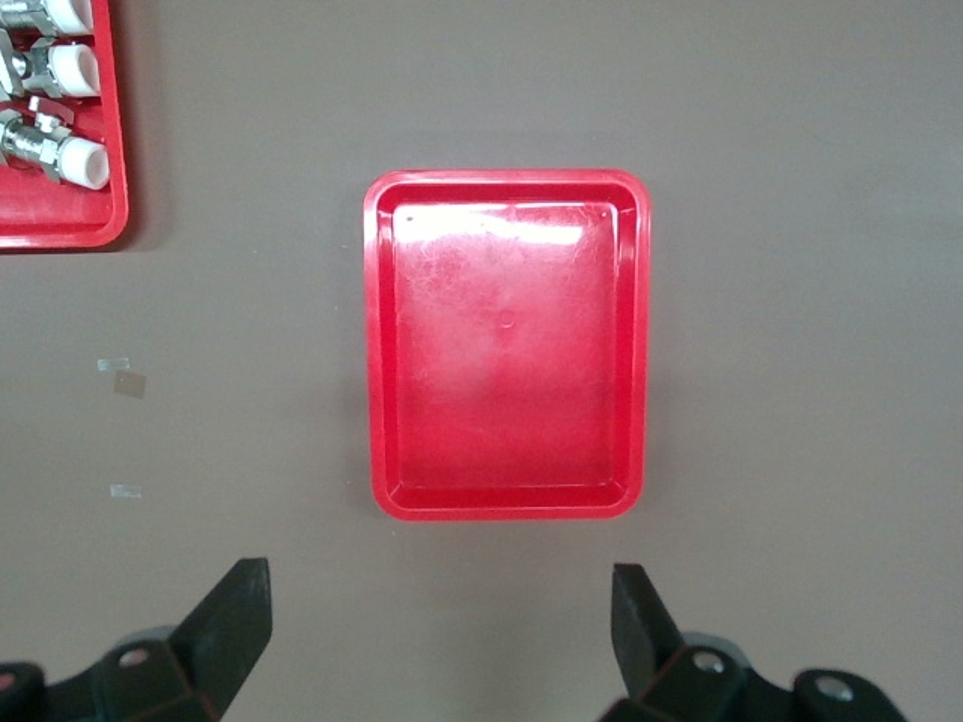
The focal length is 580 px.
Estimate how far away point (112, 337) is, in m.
0.57
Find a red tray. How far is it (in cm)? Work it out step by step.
Position in the image: (506, 277)
Opposite edges: (507, 170), (507, 518)
Apparent span = 518 - 170 = 348 px
Real span: about 32.8 cm
Distance = focal length * real span / apparent span = 580 * 32.8 / 348 = 54.7 cm
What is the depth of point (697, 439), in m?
0.59
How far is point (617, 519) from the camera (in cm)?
60.1
